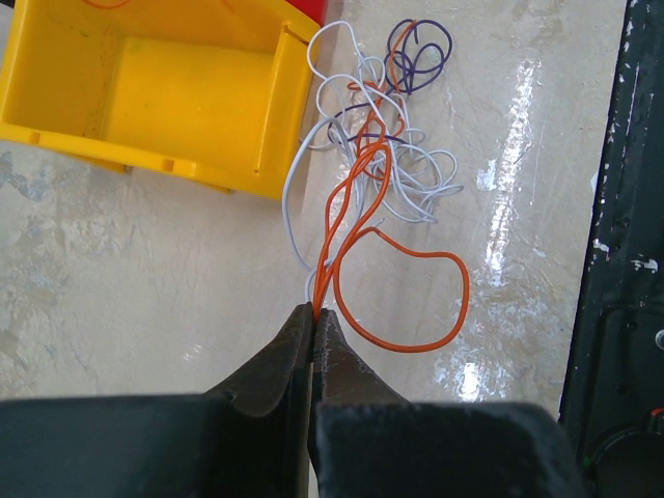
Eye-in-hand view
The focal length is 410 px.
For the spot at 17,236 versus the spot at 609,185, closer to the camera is the spot at 609,185.
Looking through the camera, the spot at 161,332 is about 30.7 cm away.
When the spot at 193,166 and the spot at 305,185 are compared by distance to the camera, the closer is the spot at 193,166.
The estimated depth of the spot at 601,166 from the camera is 26.3 cm.
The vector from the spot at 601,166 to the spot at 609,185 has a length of 1.3 cm.
